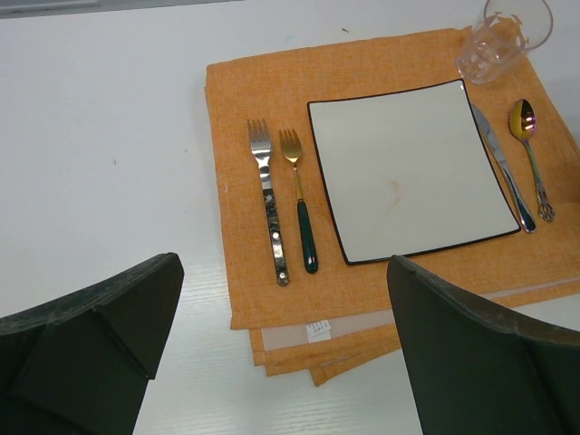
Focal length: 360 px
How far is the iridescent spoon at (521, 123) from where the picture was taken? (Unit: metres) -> approximately 0.464m
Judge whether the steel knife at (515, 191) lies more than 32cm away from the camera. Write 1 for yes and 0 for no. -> 1
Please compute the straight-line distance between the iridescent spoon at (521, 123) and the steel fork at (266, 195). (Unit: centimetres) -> approximately 34.9cm
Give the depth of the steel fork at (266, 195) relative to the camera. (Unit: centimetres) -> approximately 42.4cm
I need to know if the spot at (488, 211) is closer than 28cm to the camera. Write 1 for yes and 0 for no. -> 0
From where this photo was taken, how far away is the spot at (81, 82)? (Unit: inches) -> approximately 18.9in
